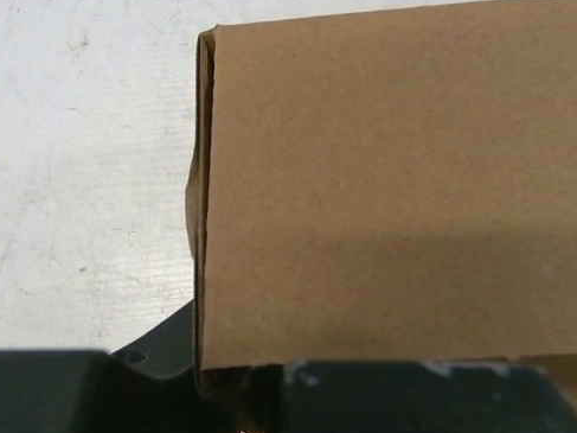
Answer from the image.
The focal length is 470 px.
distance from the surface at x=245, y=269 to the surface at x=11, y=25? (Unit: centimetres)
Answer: roughly 31.3 cm
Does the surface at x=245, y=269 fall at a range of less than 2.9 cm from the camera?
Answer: nope
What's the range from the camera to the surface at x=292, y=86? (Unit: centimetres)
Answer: roughly 8.6 cm
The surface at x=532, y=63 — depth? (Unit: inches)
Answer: roughly 3.3 in
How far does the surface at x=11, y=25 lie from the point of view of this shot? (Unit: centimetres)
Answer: roughly 29.6 cm
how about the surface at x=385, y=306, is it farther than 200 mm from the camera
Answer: nope
